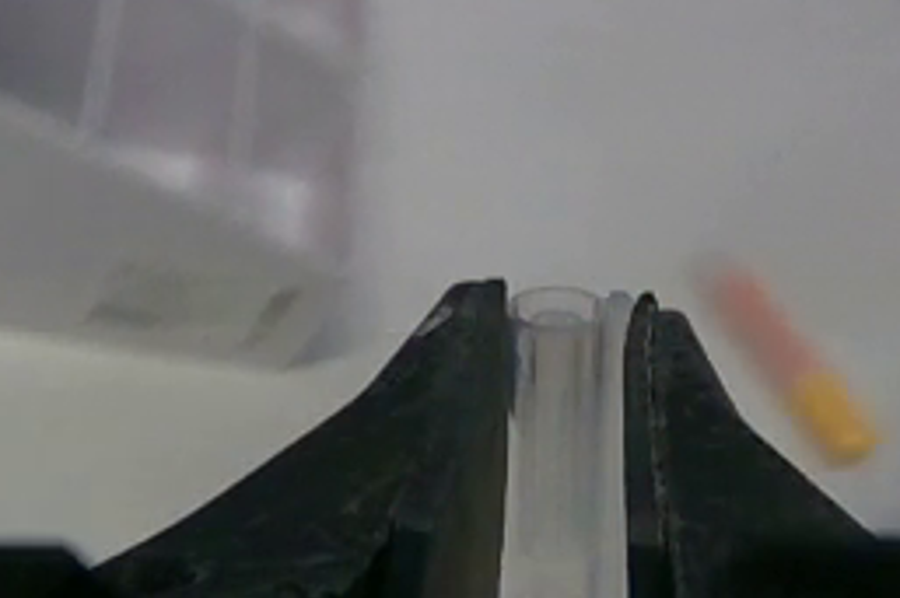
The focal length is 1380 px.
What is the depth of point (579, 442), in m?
0.15
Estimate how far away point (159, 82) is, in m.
0.45
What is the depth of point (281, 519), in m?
0.09
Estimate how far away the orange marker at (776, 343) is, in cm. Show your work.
True size ≈ 11.1 cm
Edge pixels: (715, 262), (860, 455)
Apparent size = √((860 − 715)² + (455 − 262)²) = 241 px
Distance from the camera = focal length × true size / apparent size = 1380 × 11.1 / 241 = 63.6 cm
